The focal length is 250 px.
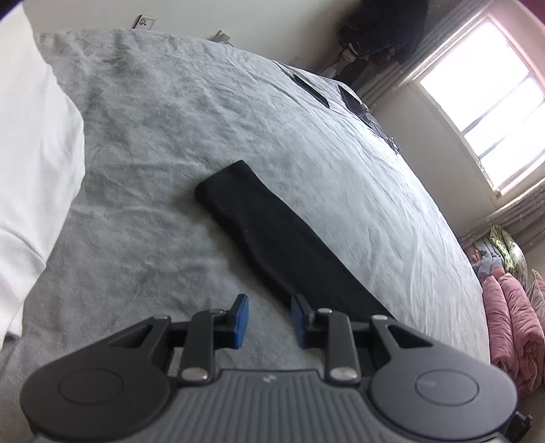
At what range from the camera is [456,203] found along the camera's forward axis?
1937mm

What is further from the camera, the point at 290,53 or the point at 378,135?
the point at 290,53

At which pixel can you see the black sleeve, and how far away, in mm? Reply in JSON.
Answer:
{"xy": [259, 225], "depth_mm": 253}

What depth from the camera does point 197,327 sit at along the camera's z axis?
84 mm

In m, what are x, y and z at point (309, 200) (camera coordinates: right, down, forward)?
(0.057, -0.055, 0.347)

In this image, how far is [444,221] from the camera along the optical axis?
1192 mm

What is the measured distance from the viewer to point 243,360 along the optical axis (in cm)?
17.8

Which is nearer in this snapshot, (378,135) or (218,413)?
(218,413)

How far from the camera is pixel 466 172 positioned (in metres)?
1.79

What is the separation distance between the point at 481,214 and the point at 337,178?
2.35m

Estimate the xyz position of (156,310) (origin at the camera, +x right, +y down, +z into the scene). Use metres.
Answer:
(-0.077, 0.048, 0.160)

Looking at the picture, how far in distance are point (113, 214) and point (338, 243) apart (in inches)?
10.73

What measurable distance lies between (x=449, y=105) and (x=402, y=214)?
2.14 meters

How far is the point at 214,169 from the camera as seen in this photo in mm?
264

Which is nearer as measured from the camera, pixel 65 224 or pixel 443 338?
pixel 65 224

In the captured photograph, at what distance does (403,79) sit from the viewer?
5.453ft

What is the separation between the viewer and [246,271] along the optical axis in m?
0.22

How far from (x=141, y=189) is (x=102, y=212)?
4.2 cm
